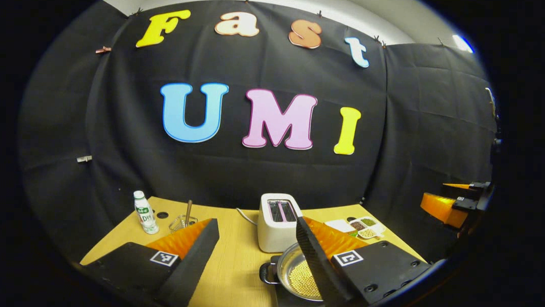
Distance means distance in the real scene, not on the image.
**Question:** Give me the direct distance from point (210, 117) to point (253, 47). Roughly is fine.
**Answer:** 47 cm

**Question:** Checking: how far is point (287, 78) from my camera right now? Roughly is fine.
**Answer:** 73 cm

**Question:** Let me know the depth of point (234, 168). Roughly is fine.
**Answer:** 78 cm

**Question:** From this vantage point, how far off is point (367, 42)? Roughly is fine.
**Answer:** 73 cm

